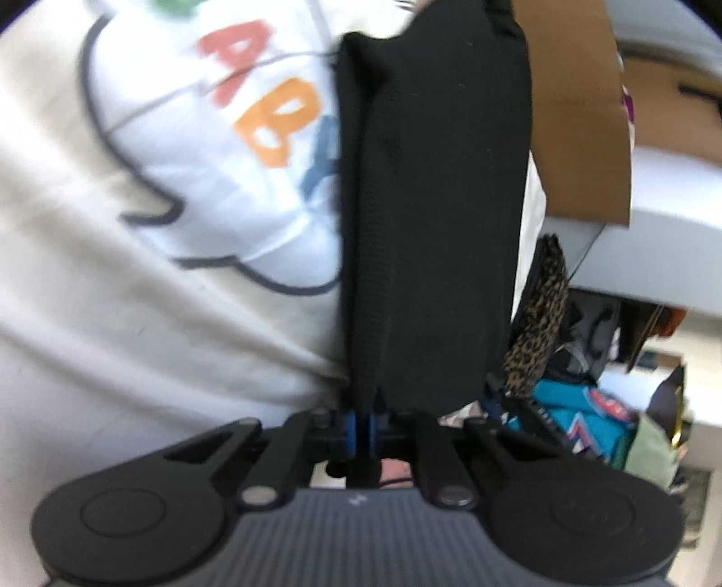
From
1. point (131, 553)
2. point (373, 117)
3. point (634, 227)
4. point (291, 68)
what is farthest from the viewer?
point (634, 227)

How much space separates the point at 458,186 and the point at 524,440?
16.2cm

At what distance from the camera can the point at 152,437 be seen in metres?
0.089

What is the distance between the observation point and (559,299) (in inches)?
20.32

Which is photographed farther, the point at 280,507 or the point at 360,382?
the point at 360,382

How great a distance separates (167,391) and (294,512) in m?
0.063

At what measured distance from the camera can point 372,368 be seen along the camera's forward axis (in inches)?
5.39

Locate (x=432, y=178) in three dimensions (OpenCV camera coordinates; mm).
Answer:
(41, -76, 174)

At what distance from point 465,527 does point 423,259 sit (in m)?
0.148

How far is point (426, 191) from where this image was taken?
17.4 centimetres

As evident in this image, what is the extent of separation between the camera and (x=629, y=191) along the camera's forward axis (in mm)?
419

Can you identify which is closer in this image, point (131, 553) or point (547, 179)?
point (131, 553)

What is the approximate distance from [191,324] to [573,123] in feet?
2.034

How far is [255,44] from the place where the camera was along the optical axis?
0.273 ft

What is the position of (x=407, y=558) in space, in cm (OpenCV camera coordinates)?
(0.8, 3.9, 4.2)

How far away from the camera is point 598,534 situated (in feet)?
0.121

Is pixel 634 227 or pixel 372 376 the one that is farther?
pixel 634 227

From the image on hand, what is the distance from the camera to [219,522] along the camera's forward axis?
0.155 feet

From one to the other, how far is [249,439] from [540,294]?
0.537 m

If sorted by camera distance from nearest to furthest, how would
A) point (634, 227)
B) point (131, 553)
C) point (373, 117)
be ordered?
1. point (131, 553)
2. point (373, 117)
3. point (634, 227)

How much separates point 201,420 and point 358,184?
0.112 metres

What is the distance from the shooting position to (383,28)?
0.442 feet

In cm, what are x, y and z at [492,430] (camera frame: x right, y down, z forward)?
(3.8, 3.3, 8.6)
